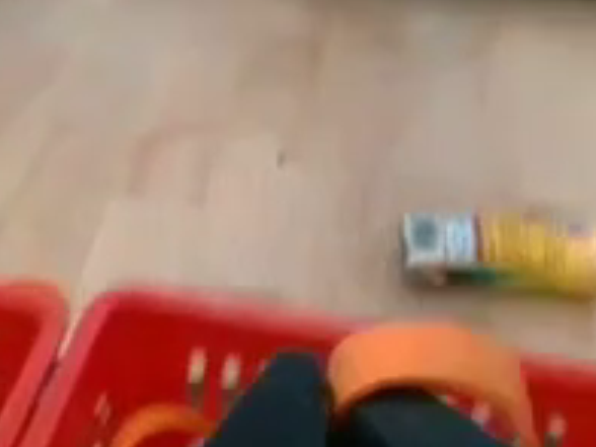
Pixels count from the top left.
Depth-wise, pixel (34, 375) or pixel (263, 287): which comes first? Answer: The closer one is pixel (34, 375).
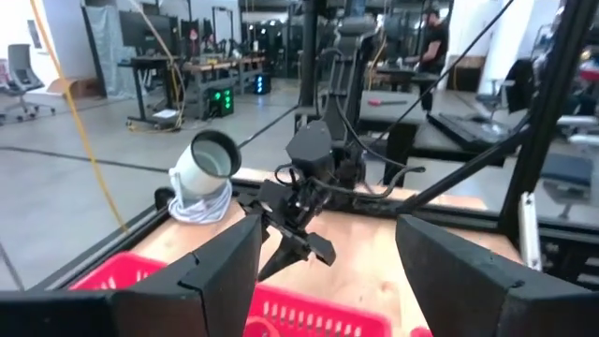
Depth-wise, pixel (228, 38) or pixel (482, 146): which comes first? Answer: The closer one is pixel (482, 146).
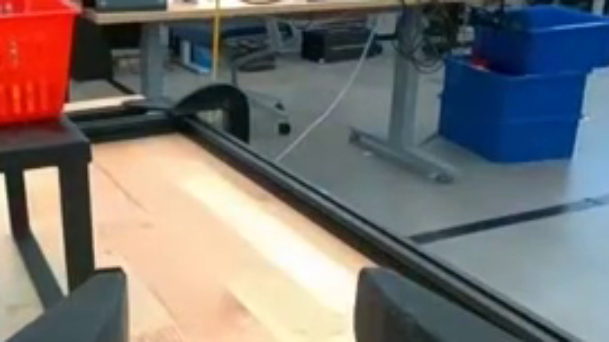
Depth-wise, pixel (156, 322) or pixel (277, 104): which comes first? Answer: The closer one is pixel (156, 322).
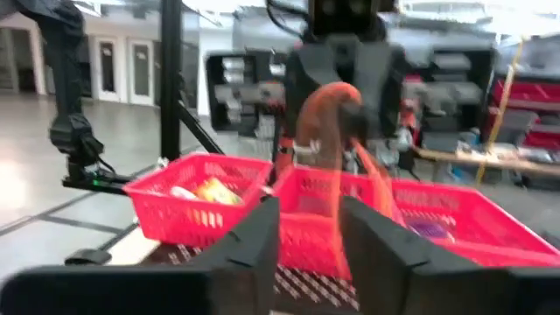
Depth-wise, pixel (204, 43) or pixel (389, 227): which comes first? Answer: The closer one is pixel (389, 227).
